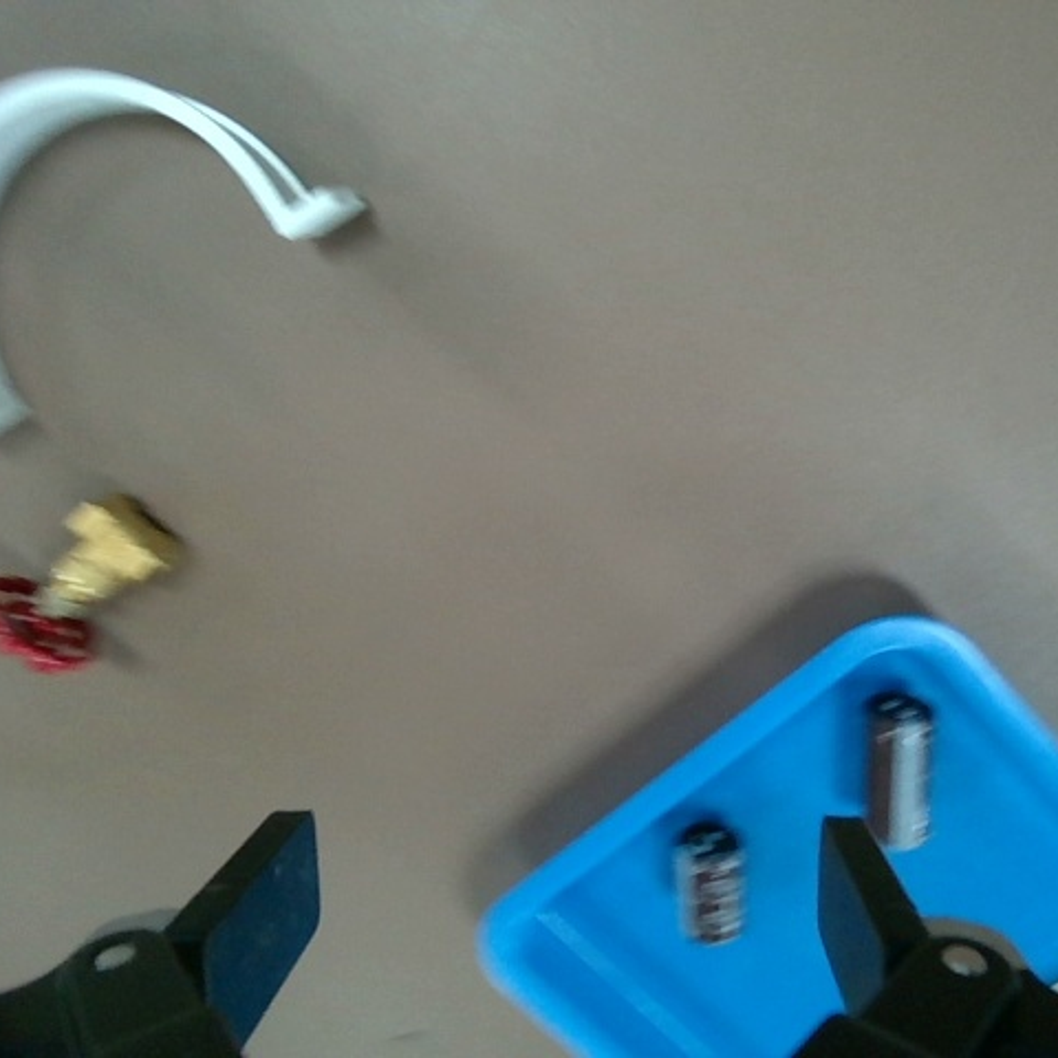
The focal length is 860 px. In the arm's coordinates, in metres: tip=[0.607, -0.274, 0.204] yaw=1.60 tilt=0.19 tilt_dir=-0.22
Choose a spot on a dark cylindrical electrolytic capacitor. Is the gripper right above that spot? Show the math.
Dark cylindrical electrolytic capacitor: pixel (902, 721)
Spot straight below the gripper: (619, 554)
Error right in the picture ~ 0.115 m
Error up in the picture ~ -0.062 m
Picture right, in the arm's axes = (cos(yaw), sin(yaw)) = (cos(1.60), sin(1.60)) = (-0.029, 1.000)
Picture up, in the arm's axes = (-sin(yaw), cos(yaw)) = (-1.000, -0.029)
Move = error right * picture right + error up * picture up = 0.115 * (-0.029, 1.000) + (-0.062) * (-1.000, -0.029) = (0.059, 0.117) m
Target = tip + move = (0.607, -0.274) + (0.059, 0.117) = (0.666, -0.157) m
Length of the move = sqrt(0.059**2 + 0.117**2) = 0.131 m
Lined up (within 0.02 m)? 0.131 >= 0.02, so no
